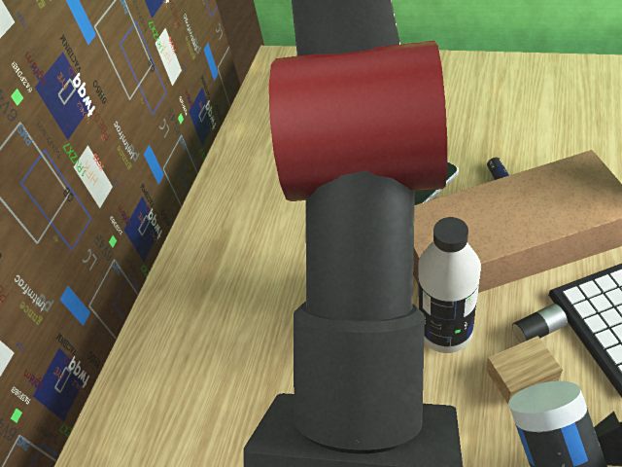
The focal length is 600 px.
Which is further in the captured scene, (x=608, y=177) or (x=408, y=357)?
(x=608, y=177)

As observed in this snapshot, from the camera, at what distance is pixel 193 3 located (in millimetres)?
954

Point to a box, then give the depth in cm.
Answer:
(532,218), 67.1 cm

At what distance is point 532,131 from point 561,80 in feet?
0.393

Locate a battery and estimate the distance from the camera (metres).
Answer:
(539, 323), 0.629 metres

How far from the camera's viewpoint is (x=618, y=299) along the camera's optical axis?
0.642 metres

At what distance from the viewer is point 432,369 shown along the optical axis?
0.642 meters

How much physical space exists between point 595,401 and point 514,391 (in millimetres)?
85

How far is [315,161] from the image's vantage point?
0.681 ft

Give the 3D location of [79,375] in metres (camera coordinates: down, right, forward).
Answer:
(0.181, -0.297, 0.774)

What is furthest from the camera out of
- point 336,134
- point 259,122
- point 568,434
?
point 259,122

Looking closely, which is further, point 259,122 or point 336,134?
point 259,122

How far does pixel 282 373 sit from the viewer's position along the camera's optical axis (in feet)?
2.183

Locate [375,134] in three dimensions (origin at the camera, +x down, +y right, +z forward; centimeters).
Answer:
(-3.3, 2.2, 20.2)

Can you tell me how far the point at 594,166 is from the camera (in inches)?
27.67

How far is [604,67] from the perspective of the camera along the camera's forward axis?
89.3 centimetres

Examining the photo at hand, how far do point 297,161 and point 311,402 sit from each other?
8.8 cm

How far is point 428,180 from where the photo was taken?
0.700 feet

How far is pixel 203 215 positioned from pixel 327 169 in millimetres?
638
